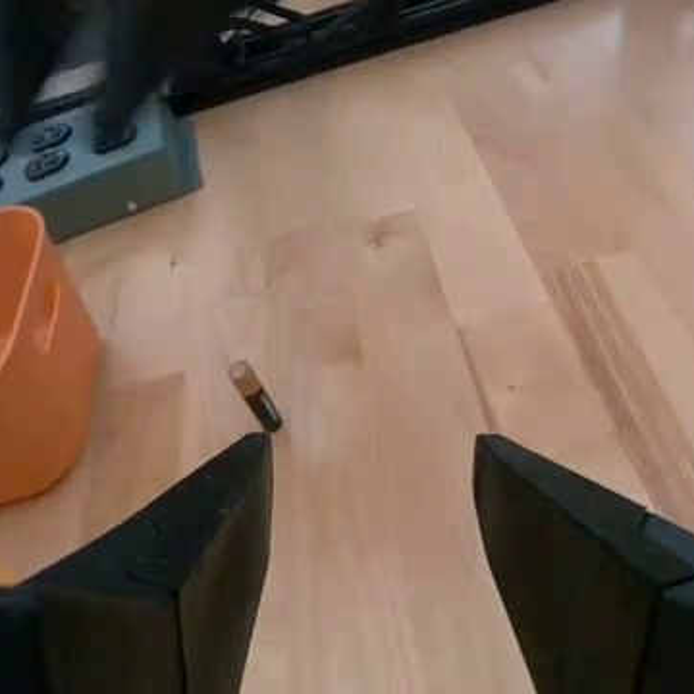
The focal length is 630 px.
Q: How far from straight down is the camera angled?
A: 42 deg.
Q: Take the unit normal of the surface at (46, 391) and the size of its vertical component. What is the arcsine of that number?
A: 10 deg.
